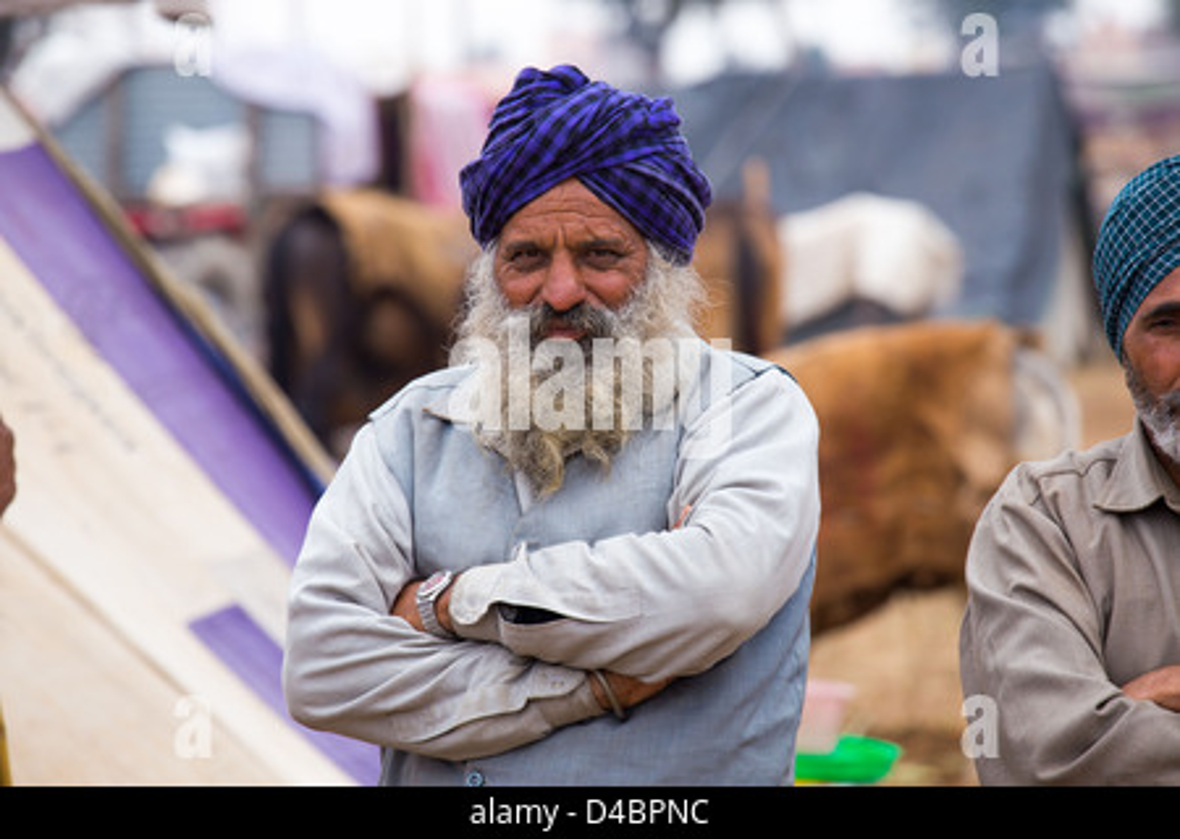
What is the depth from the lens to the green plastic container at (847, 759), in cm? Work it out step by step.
Opposite edges: (795, 757), (900, 757)
True size parallel to the image plane ≈ 21.9 cm
Size in pixels = 900 − 795 = 105 px
Focal length ≈ 3150 px
Distance = focal length × true size ÷ size in pixels = 3150 × 21.9 ÷ 105 = 657.0 cm
